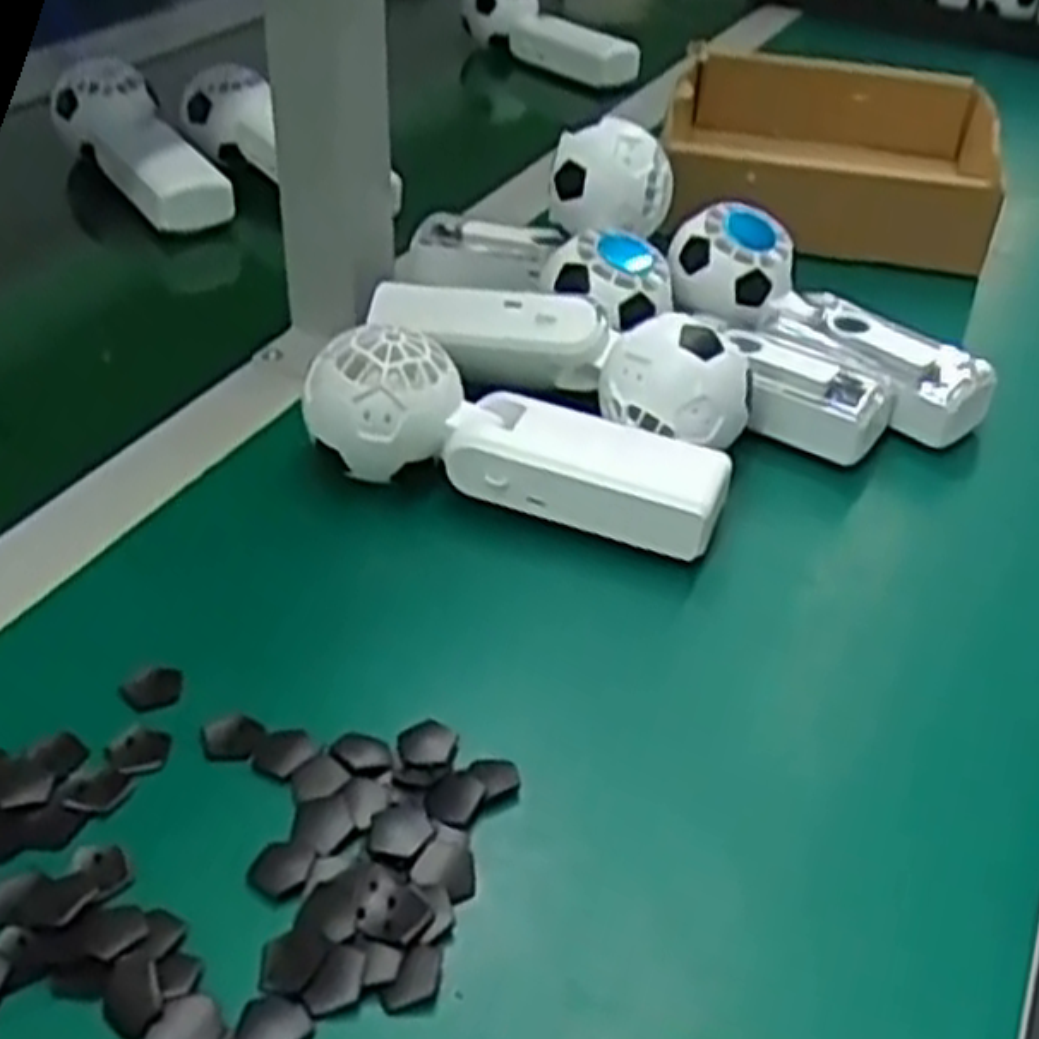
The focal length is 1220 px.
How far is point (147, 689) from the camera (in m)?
0.403
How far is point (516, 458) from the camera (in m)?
0.459
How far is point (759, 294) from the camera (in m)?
0.545
